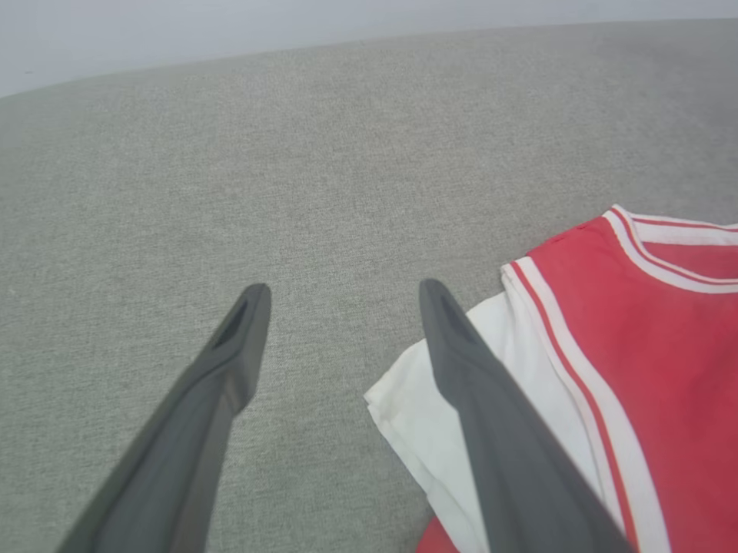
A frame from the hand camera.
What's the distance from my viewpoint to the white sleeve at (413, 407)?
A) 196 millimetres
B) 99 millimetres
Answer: A
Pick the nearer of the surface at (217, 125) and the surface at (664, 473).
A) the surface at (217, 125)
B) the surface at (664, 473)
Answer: B
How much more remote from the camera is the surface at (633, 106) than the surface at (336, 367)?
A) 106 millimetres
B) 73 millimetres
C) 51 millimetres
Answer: A
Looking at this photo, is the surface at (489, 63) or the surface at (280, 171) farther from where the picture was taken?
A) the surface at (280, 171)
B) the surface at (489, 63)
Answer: B
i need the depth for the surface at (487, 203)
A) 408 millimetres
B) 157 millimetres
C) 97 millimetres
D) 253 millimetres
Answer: D
